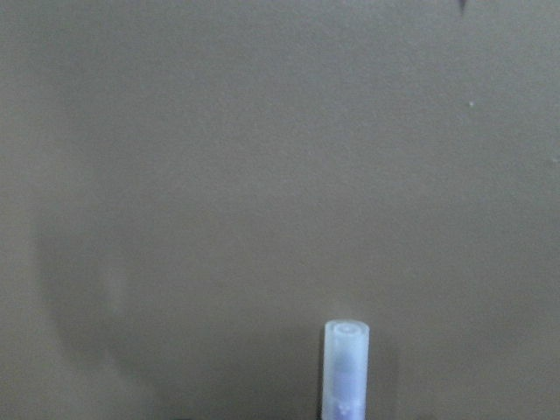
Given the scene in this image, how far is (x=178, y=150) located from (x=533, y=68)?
0.13 m

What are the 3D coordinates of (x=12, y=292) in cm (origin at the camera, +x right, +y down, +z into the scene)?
(-10.1, 3.2, 15.2)

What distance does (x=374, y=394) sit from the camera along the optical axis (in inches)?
6.01

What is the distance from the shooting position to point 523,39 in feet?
0.45

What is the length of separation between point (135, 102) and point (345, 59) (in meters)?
0.07

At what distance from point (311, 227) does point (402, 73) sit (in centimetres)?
6.2

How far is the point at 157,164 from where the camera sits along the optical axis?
0.15 m

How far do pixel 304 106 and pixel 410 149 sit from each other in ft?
0.13

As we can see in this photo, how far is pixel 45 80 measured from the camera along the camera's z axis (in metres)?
0.14

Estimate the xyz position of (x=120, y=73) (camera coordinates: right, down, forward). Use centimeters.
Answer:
(-5.7, -4.8, 14.3)

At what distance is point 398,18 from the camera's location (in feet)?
0.45

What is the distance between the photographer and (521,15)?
0.14 metres

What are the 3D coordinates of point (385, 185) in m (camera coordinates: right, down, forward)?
(0.037, -0.008, 0.145)

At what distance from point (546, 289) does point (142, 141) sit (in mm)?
156

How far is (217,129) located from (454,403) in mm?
135

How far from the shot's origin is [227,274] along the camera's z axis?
0.15 m

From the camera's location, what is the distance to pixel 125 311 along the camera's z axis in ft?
0.50

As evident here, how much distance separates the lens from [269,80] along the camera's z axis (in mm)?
142
